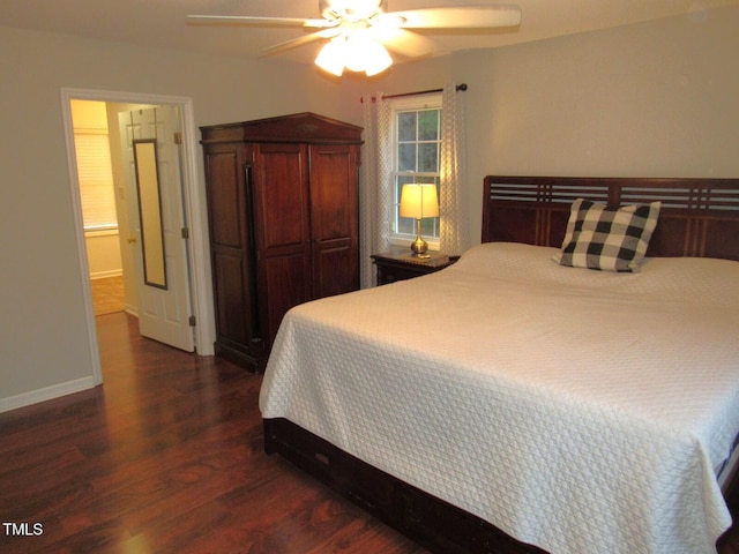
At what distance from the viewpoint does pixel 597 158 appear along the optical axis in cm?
343

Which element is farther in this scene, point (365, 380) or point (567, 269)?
point (567, 269)

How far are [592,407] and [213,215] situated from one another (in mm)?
3325

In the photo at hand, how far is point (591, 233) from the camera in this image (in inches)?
123

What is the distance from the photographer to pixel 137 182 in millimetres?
4492

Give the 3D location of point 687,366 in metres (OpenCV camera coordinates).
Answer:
(1.13, 0.32, 1.83)

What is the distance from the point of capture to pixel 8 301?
3.28m

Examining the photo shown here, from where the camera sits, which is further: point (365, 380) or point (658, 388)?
point (365, 380)

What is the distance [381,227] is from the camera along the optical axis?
4.68 metres

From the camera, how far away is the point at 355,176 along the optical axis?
444 centimetres

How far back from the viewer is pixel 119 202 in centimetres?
506

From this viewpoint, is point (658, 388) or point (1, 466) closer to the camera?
point (658, 388)

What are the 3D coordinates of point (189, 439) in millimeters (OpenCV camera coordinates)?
(-1036, 937, 2977)

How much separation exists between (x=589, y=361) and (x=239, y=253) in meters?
2.75

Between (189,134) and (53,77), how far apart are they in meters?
0.95

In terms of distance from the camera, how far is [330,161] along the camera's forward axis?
4.21 m

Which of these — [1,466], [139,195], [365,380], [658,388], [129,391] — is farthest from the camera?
[139,195]

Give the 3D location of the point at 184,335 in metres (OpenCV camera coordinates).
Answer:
(-1.58, 0.50, 4.40)

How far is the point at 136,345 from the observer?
4633 millimetres

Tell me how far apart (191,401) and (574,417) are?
2.66m

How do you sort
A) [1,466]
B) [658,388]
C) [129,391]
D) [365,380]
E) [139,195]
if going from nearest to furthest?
[658,388]
[365,380]
[1,466]
[129,391]
[139,195]

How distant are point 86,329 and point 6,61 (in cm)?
175

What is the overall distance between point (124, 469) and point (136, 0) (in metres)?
2.42
